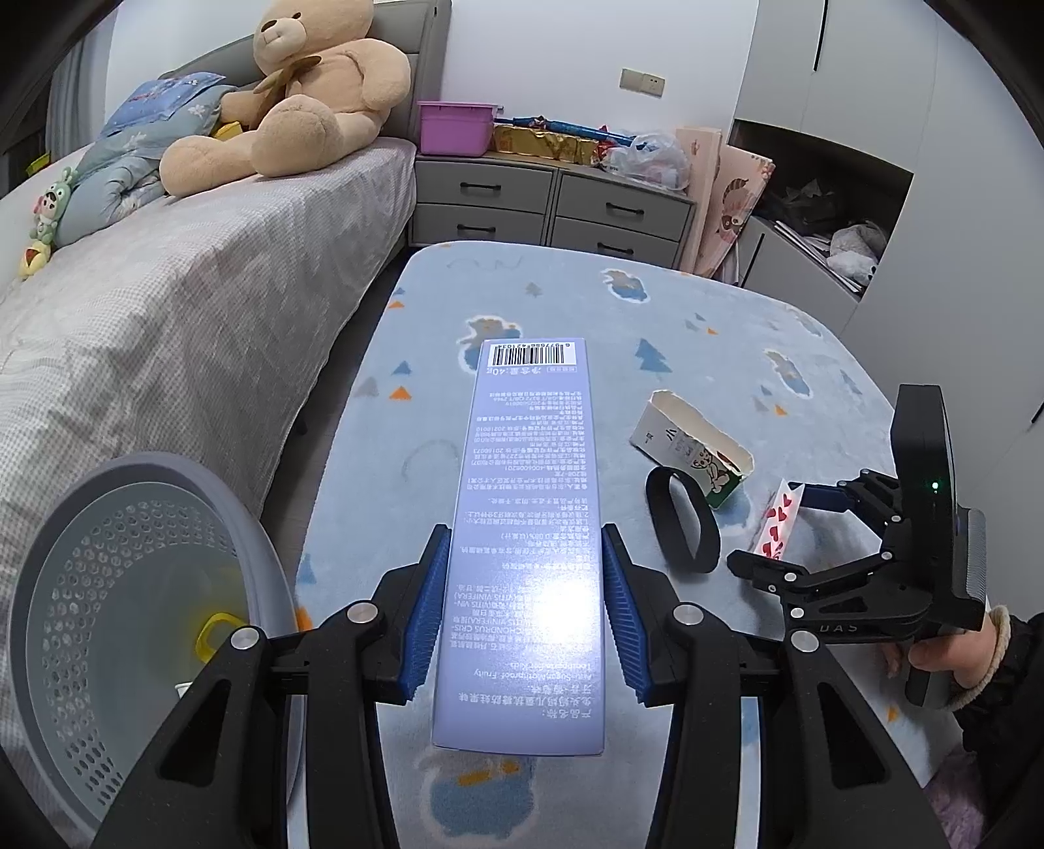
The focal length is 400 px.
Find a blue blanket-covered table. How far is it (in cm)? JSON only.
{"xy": [568, 307], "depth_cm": 39.3}
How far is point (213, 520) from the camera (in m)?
0.194
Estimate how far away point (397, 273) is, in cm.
128.8
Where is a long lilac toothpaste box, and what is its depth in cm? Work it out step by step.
Position in the image: (529, 523)
Opposite edges: (450, 547), (601, 547)
Size in the image = 601 − 450 = 151 px
Real size ≈ 4.2 cm
Depth = focal length × real size ÷ size in the image = 400 × 4.2 ÷ 151 = 11.1 cm
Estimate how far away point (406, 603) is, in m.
0.082
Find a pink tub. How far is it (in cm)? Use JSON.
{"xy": [457, 128], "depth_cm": 92.3}
